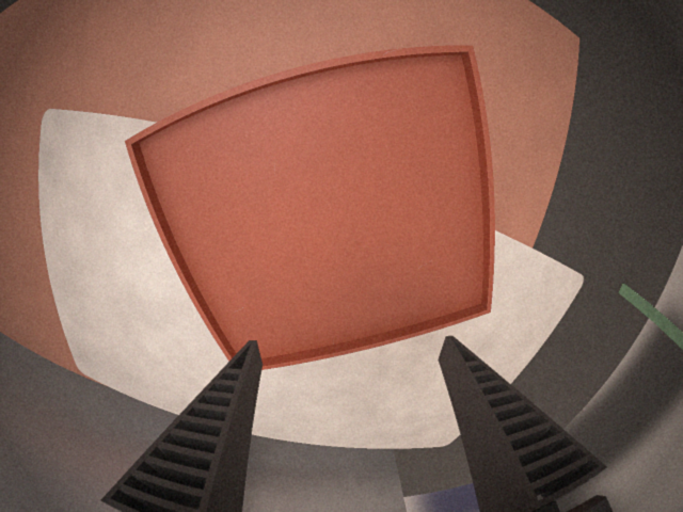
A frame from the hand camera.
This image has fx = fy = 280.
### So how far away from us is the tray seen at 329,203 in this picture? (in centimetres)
21.6 cm

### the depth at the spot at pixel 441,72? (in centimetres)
17.5 cm

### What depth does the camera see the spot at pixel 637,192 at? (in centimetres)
124.8 cm

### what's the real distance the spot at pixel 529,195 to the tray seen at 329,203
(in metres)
0.196 m

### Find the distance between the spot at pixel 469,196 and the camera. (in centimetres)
22.2 cm

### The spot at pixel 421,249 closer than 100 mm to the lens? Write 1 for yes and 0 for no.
0

